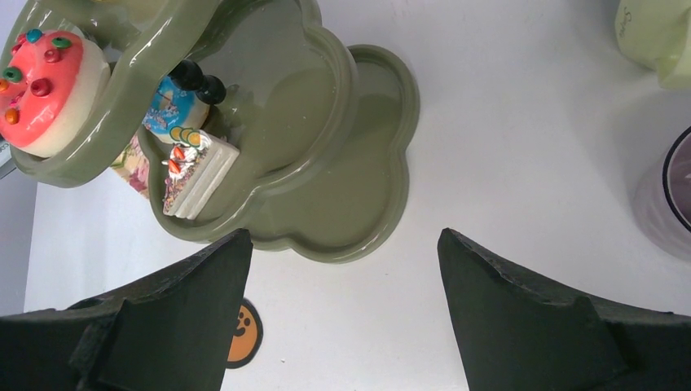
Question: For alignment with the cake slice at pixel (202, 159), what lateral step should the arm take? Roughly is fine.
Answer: 110 millimeters left to line up with the cake slice at pixel (202, 159).

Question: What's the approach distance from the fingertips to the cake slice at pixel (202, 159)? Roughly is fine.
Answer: About 110 millimeters along the axis.

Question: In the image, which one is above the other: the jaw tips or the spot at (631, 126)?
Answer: The spot at (631, 126) appears above the jaw tips in the image.

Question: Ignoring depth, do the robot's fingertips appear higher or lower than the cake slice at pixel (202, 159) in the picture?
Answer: In the picture, the robot's fingertips appear lower than the cake slice at pixel (202, 159).

